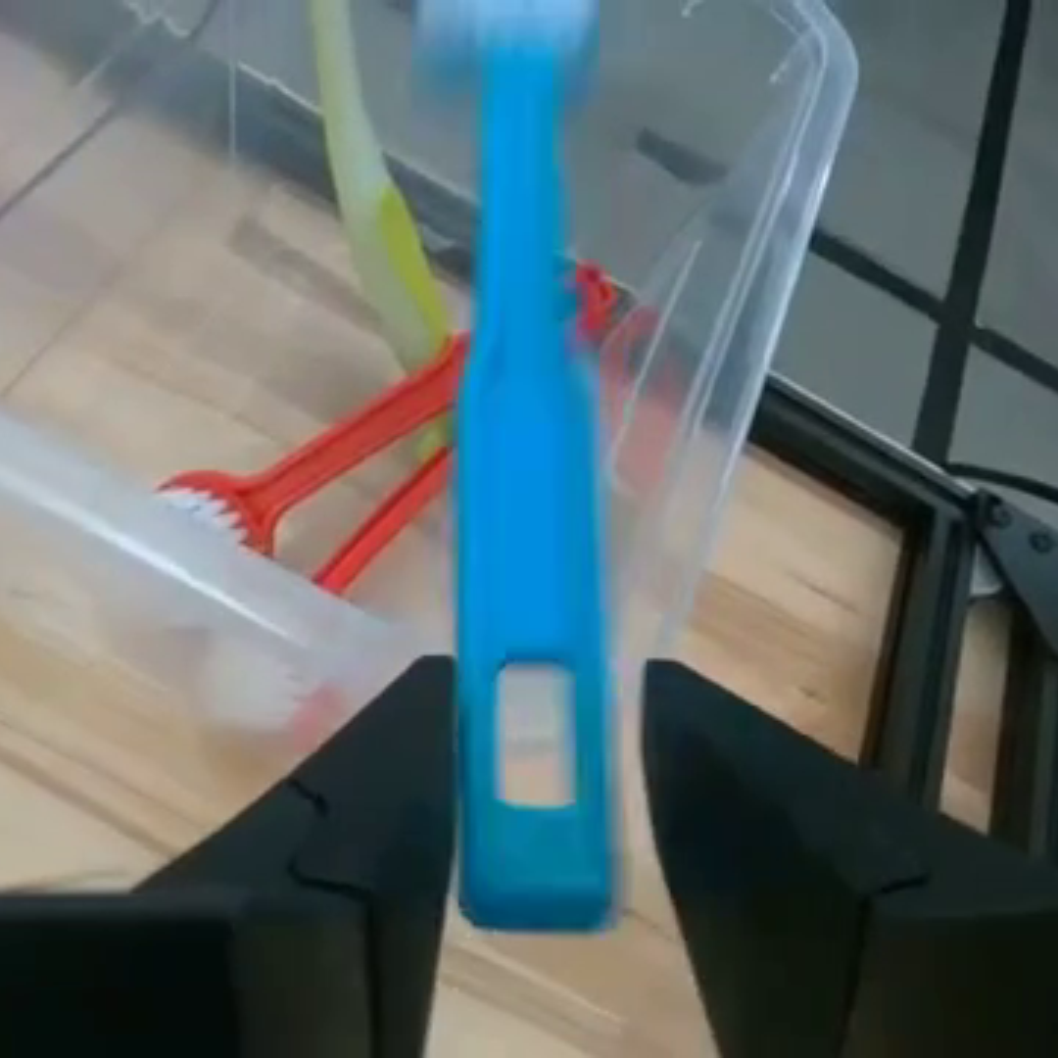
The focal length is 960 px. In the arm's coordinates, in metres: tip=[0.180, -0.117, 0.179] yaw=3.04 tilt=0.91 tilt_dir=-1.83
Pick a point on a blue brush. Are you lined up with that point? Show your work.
Blue brush: at (524, 442)
Where the gripper would land if it went straight down: (552, 693)
Gap right in the image ~ -0.006 m
Gap up in the image ~ 0.027 m
Image right, in the arm's axes = (cos(yaw), sin(yaw)) = (cos(3.04), sin(3.04)) = (-0.995, 0.101)
Image up, in the arm's axes = (-sin(yaw), cos(yaw)) = (-0.101, -0.995)
Move = gap right * image right + gap up * image up = -0.006 * (-0.995, 0.101) + 0.027 * (-0.101, -0.995) = (0.003, -0.027) m
New position = tip + move = (0.180, -0.117) + (0.003, -0.027) = (0.183, -0.144) m
Length of the move = sqrt(0.003**2 + (-0.027)**2) = 0.027 m
Lined up (within 0.02 m)? 0.027 >= 0.02, so no
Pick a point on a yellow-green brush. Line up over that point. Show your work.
Yellow-green brush: at (371, 221)
Where the gripper would land if it went straight down: (552, 693)
Gap right in the image ~ -0.018 m
Gap up in the image ~ 0.185 m
Image right, in the arm's axes = (cos(yaw), sin(yaw)) = (cos(3.04), sin(3.04)) = (-0.995, 0.101)
Image up, in the arm's axes = (-sin(yaw), cos(yaw)) = (-0.101, -0.995)
Move = gap right * image right + gap up * image up = -0.018 * (-0.995, 0.101) + 0.185 * (-0.101, -0.995) = (-0.001, -0.186) m
New position = tip + move = (0.180, -0.117) + (-0.001, -0.186) = (0.179, -0.303) m
Length of the move = sqrt((-0.001)**2 + (-0.186)**2) = 0.186 m
Lined up to begin with (within 0.02 m)? 0.186 >= 0.02, so no
